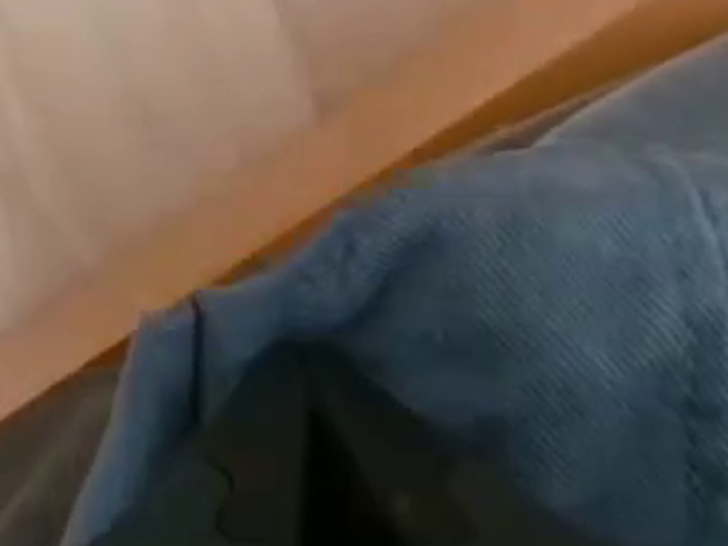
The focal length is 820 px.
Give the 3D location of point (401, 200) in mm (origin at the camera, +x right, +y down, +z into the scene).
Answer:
(4, -9, 104)

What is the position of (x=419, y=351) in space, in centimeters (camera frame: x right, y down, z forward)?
(0.7, 1.0, 10.5)

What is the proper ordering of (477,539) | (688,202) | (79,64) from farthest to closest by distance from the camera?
1. (79,64)
2. (688,202)
3. (477,539)

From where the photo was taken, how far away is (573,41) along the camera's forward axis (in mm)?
162

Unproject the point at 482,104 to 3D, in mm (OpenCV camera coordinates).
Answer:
(22, -33, 164)

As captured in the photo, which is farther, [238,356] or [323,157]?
[323,157]

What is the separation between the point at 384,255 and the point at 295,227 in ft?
0.22

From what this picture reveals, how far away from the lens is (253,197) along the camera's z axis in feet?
0.54

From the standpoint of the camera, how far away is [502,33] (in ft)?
0.53

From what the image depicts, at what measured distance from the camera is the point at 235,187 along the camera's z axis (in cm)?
16.5

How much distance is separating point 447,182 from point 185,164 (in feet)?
0.24

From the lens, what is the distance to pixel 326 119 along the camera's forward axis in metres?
0.16

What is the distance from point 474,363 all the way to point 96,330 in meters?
0.09

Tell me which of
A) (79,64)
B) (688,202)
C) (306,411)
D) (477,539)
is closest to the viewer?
(477,539)

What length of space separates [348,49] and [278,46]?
0.045ft

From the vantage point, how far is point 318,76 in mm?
159

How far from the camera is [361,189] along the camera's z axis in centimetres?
16.7

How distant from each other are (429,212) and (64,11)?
8.9cm

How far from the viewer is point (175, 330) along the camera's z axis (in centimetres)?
9.6

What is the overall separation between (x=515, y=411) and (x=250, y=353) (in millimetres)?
34

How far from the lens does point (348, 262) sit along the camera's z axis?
0.10 metres

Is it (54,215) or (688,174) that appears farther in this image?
(54,215)

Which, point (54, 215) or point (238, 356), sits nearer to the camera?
point (238, 356)
